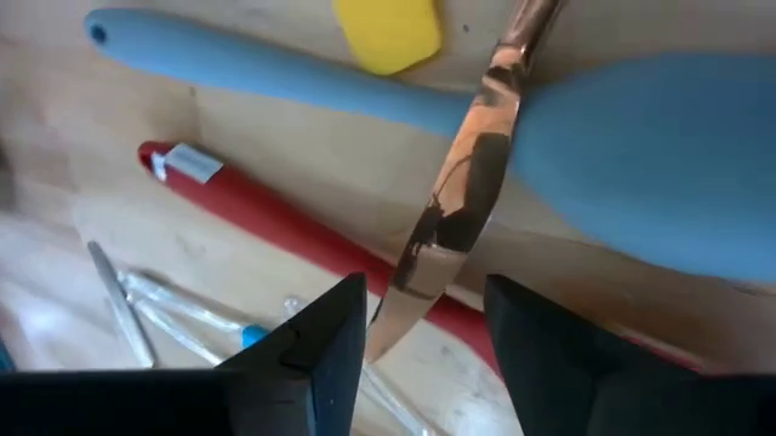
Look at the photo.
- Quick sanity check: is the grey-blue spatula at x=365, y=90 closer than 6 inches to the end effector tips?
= Yes.
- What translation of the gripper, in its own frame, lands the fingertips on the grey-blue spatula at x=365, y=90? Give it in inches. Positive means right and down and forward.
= [-0.7, -2.0, 1.6]
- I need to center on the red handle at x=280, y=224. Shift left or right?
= left
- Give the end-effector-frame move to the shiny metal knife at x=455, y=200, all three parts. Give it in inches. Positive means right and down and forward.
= [0.3, -0.9, 0.4]
